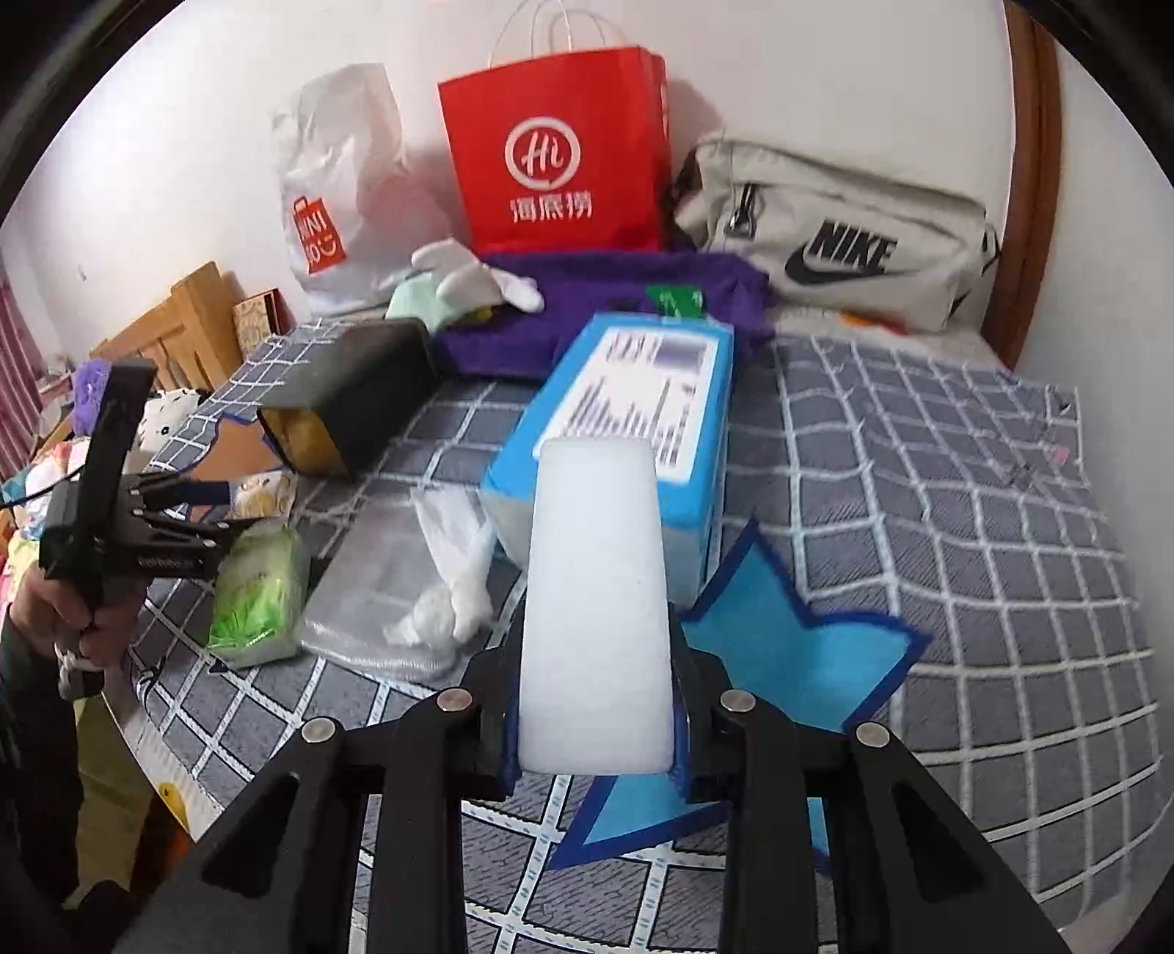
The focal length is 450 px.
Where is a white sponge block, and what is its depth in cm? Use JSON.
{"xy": [596, 671], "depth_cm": 8.1}
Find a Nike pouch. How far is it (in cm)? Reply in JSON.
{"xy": [837, 236], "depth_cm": 33.8}
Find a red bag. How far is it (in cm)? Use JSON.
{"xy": [560, 144], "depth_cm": 36.0}
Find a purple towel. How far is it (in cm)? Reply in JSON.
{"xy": [577, 282], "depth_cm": 44.6}
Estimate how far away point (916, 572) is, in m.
0.17
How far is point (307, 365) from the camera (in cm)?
27.1
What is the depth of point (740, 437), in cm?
26.5
